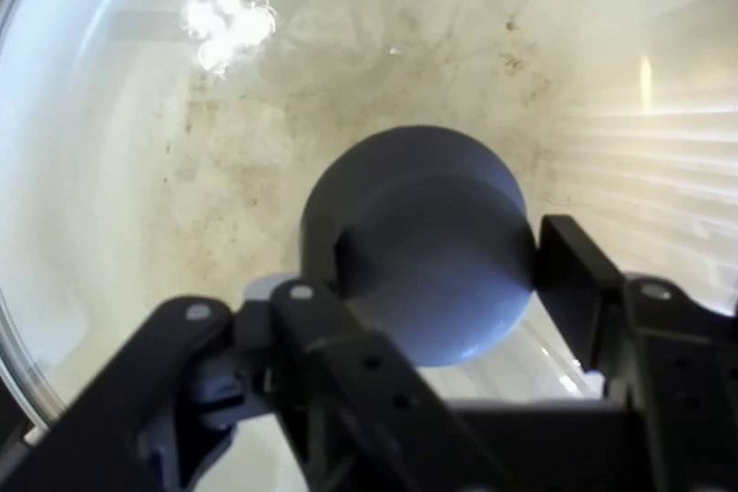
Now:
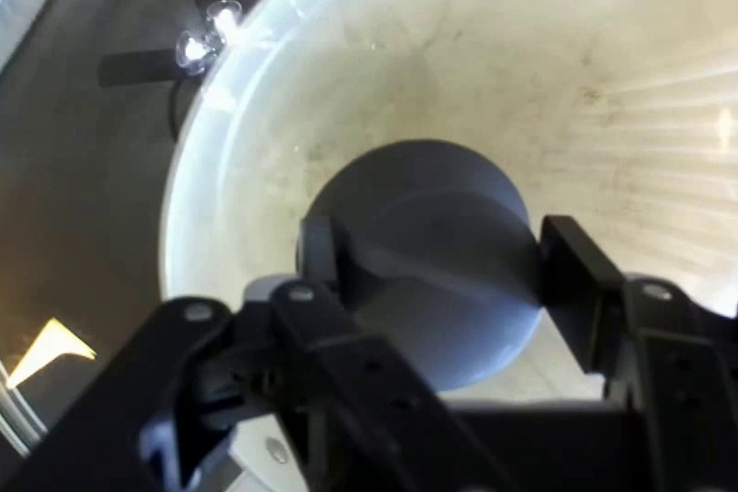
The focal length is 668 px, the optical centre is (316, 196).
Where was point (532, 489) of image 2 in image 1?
on the gripper
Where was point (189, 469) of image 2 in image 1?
on the gripper
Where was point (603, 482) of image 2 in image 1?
on the gripper
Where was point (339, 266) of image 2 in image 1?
on the gripper
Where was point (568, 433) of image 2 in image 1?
on the gripper
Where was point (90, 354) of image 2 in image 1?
out of view
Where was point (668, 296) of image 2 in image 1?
on the gripper
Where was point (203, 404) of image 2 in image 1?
on the gripper
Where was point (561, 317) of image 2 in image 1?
on the gripper
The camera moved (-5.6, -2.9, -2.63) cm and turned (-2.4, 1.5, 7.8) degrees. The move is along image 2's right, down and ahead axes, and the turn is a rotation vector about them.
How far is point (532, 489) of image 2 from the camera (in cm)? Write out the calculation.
Same point in image 1: it moves with the camera, so can't triangulate
Estimated depth ≈ 8.2 cm
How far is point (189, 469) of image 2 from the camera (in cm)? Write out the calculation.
Same point in image 1: it moves with the camera, so can't triangulate
Estimated depth ≈ 10.9 cm
